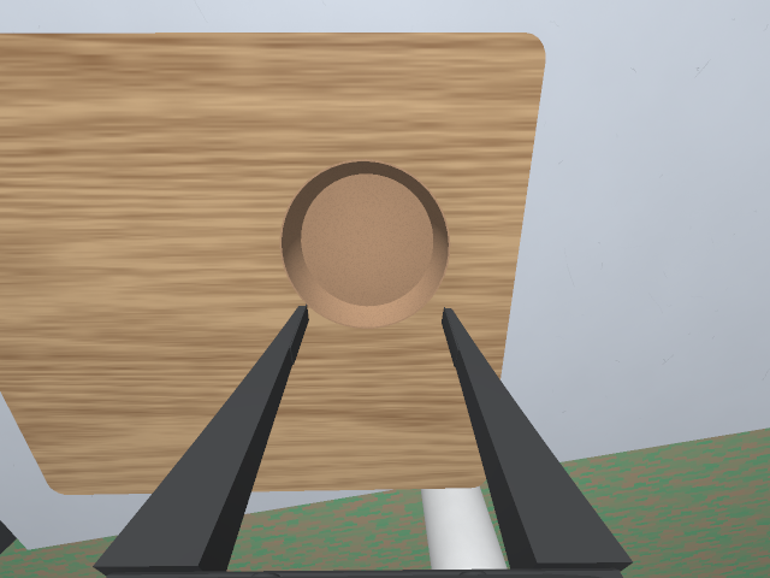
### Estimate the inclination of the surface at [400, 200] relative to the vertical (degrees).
90°

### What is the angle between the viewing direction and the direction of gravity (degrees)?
18°

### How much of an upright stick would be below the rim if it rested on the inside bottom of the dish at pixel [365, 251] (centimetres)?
2.7 cm

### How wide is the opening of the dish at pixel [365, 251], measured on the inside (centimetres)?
10.8 cm

